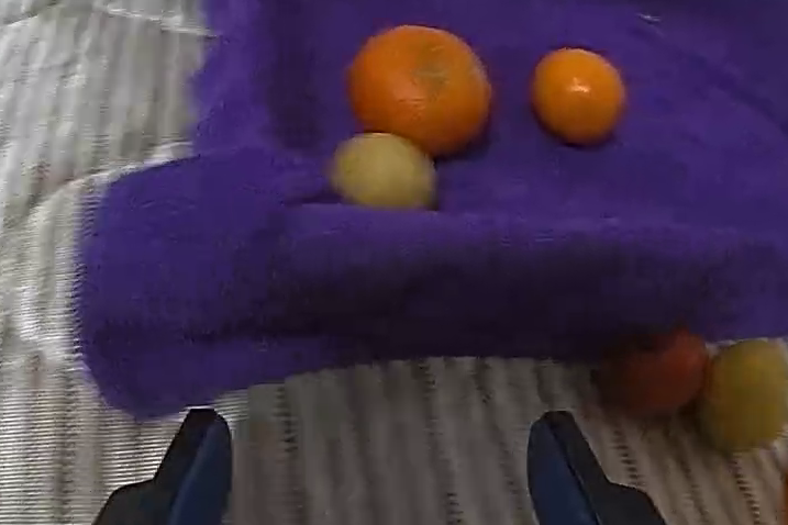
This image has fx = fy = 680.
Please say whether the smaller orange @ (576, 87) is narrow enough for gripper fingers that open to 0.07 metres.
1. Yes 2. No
1
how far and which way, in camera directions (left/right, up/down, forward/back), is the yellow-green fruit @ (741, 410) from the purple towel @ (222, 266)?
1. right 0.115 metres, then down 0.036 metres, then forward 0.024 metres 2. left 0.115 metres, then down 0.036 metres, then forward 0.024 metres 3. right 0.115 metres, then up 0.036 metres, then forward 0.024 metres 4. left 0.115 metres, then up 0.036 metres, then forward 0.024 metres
1
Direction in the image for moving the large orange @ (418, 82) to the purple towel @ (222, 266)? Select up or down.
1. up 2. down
2
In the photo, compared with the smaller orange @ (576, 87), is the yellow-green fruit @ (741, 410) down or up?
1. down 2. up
1
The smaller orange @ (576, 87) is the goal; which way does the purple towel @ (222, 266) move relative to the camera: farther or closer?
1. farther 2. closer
1
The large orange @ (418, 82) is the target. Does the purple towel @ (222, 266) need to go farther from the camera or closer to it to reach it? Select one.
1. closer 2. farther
2
